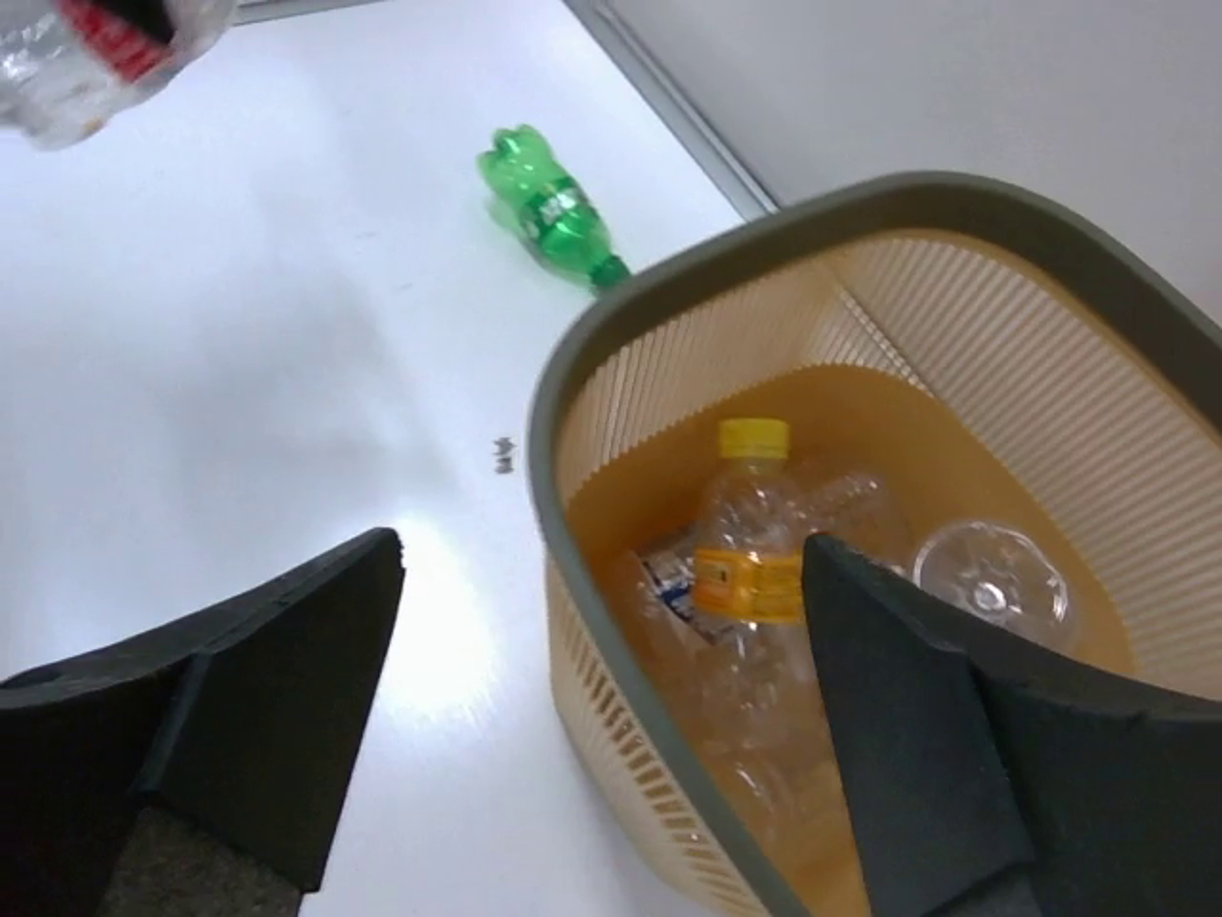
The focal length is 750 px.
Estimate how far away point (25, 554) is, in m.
0.46
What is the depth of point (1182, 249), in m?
0.43
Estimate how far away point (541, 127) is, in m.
0.72
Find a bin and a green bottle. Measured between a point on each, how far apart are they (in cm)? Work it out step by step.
Bin: at (944, 329), depth ≈ 34.0 cm
Green bottle: at (562, 228), depth ≈ 60.5 cm
Difference in the image plane ≈ 23.3 cm
Depth difference = 60.5 − 34.0 = 26.5 cm
Straight-line distance = √(difference in the image plane² + depth difference²) = √(23.3² + 26.5²) = 35.3 cm
